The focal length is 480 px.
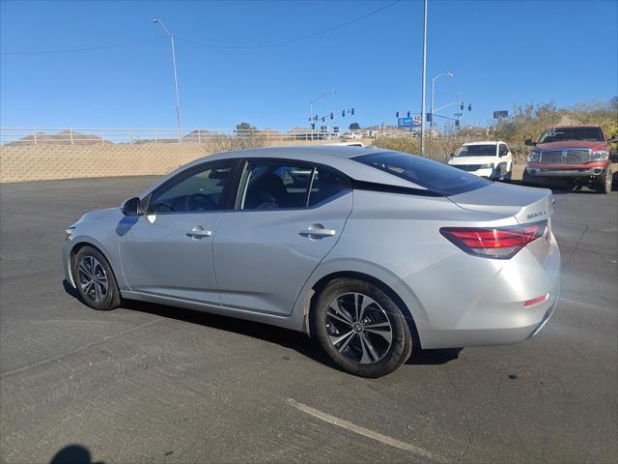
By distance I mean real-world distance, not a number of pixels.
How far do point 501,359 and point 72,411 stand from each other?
10.1 ft

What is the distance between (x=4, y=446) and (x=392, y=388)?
2.40m

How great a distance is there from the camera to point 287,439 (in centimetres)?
276

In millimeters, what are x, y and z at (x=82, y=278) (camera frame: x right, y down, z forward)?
(-2357, 487, 4977)

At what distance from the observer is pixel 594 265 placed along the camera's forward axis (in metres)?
6.45

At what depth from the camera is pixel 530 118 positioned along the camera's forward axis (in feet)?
114

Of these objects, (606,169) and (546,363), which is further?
(606,169)

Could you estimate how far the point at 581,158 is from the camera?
1426 centimetres

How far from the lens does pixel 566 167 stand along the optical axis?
47.1 feet

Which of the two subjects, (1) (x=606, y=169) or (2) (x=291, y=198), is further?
(1) (x=606, y=169)

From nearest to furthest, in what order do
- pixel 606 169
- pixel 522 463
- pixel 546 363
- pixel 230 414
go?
1. pixel 522 463
2. pixel 230 414
3. pixel 546 363
4. pixel 606 169

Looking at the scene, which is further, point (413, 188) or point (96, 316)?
point (96, 316)

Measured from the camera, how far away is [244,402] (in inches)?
124

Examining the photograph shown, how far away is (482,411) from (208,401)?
1.77 m

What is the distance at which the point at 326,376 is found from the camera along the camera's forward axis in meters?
3.47

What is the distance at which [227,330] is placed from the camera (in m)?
4.35

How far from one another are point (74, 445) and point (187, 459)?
70 centimetres

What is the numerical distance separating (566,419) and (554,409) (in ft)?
0.36

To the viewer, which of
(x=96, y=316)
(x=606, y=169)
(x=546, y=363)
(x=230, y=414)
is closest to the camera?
(x=230, y=414)

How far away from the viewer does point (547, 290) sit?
10.3ft

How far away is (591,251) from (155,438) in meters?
6.88

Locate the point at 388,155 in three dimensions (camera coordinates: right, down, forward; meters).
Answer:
(0.68, -0.65, 4.05)

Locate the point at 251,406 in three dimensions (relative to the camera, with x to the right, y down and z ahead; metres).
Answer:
(-0.37, 1.13, 3.10)
